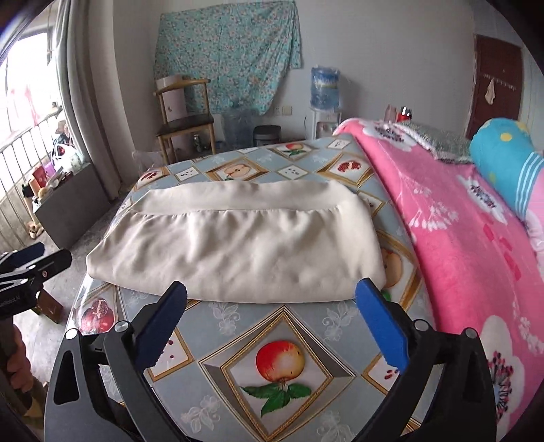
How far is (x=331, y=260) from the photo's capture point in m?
0.274

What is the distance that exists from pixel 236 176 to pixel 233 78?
5.207 ft

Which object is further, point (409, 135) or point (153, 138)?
point (153, 138)

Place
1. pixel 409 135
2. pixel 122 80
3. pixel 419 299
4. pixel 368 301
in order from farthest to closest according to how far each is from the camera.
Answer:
pixel 122 80 → pixel 409 135 → pixel 419 299 → pixel 368 301

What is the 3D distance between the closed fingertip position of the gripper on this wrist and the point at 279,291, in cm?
12.1

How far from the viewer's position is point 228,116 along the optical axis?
1628 millimetres

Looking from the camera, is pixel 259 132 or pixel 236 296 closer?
pixel 236 296

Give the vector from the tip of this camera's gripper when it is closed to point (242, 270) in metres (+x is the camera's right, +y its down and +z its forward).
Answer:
(-0.036, 0.022, 0.133)

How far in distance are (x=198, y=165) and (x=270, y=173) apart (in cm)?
22.7

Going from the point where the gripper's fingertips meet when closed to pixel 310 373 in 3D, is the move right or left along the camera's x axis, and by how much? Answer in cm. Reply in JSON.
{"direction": "right", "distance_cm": 4.4}

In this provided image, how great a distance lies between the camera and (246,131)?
1739mm

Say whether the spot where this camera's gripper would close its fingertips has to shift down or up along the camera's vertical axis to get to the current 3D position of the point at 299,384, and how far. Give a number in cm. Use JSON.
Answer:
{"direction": "down", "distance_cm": 13.7}

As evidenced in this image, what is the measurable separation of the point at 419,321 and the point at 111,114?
6.308 ft

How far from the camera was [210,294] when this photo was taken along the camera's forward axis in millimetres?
242

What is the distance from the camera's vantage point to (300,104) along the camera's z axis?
172.8cm

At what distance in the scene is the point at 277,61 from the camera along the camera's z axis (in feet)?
4.700

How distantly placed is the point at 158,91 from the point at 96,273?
1521 mm

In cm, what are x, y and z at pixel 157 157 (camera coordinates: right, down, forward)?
(-86.8, -52.5, 140.4)

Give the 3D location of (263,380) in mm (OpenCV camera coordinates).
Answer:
(-7, 172, 183)

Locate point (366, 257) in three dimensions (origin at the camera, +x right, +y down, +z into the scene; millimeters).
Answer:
(133, 45, 264)

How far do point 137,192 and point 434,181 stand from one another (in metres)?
0.808

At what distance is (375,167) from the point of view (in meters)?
0.499

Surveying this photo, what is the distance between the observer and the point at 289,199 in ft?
1.263

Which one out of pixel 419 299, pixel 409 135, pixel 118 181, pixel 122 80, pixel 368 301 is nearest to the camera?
pixel 368 301

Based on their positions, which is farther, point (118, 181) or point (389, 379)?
point (118, 181)

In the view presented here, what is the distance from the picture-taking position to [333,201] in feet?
1.270

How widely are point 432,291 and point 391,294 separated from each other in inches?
3.71
